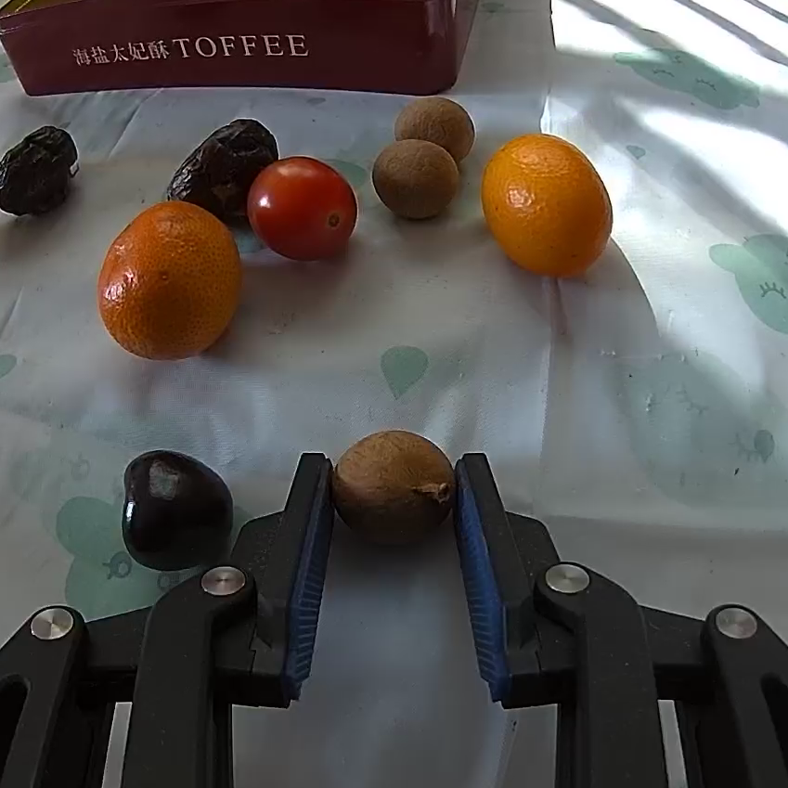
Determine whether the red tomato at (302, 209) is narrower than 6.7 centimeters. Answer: yes
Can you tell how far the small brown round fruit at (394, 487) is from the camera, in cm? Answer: I'd estimate 11.0 centimeters.
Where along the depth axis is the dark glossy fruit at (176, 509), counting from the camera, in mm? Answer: Its depth is about 109 millimeters.
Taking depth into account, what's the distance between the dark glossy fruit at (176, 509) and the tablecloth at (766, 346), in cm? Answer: Close to 16.2 centimeters.
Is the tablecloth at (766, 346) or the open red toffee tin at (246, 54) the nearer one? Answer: The tablecloth, by the look of it.
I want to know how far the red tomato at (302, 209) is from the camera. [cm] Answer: Approximately 14.9 centimeters.
